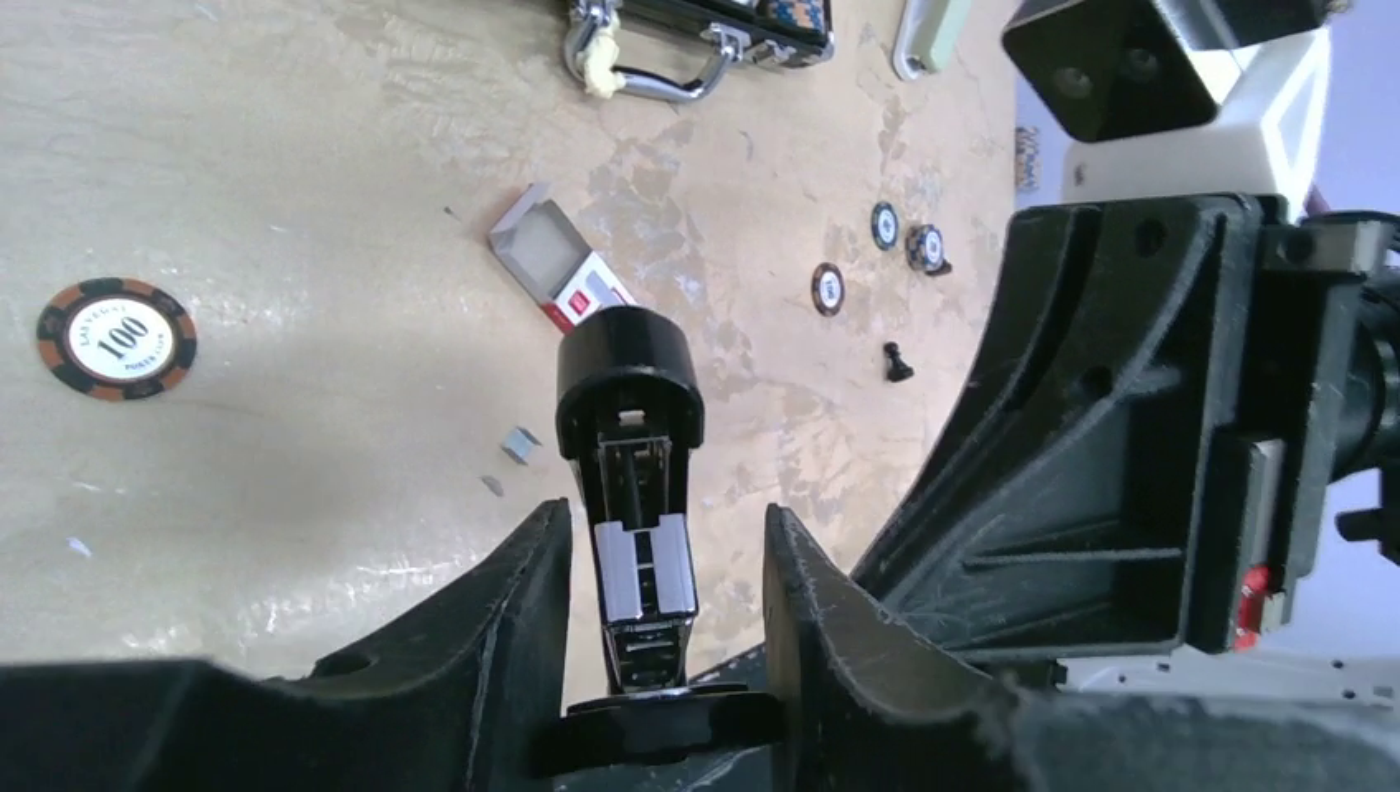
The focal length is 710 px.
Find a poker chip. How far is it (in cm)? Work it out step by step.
Location: (119, 342)
Endpoints: (116, 278), (116, 400)
Span in the image = 400 - 278 = 122 px
True span ~ 4.0 cm
Depth = focal length * true span / span in the image = 710 * 4.0 / 122 = 23.3 cm
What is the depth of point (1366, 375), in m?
0.166
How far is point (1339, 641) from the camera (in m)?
0.648
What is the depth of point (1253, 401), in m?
0.153
